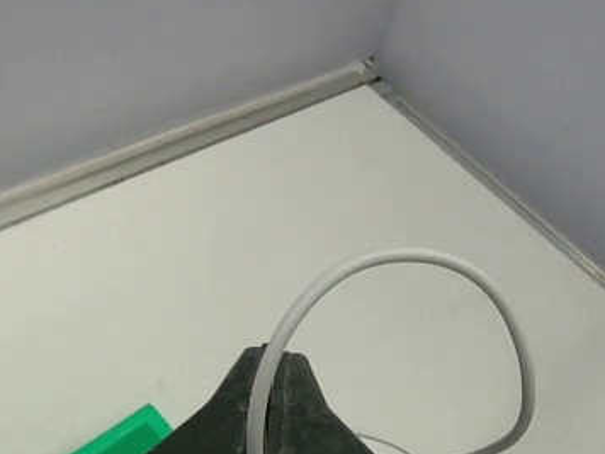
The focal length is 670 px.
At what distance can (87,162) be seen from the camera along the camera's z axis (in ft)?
2.067

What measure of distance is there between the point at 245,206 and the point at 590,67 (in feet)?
1.278

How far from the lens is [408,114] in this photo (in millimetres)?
847

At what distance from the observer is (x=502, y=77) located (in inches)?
30.86

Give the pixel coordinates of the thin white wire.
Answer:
[437, 259]

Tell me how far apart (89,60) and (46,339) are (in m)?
0.229

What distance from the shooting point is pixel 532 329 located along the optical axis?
0.641 metres

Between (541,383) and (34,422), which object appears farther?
(541,383)

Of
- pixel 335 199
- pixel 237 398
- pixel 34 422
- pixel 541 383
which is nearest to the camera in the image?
pixel 237 398

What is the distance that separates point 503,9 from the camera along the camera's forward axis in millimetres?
753

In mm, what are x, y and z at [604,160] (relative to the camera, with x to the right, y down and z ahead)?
(330, -71, 733)

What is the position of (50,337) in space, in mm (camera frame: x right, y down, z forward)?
(-193, 85, 501)

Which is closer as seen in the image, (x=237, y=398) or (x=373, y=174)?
(x=237, y=398)

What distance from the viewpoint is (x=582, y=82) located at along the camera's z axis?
720mm

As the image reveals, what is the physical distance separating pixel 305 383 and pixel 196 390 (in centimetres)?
40.8

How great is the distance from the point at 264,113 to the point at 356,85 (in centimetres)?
15.3

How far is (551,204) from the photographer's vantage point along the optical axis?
796 mm

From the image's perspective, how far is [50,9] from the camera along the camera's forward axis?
1.633ft
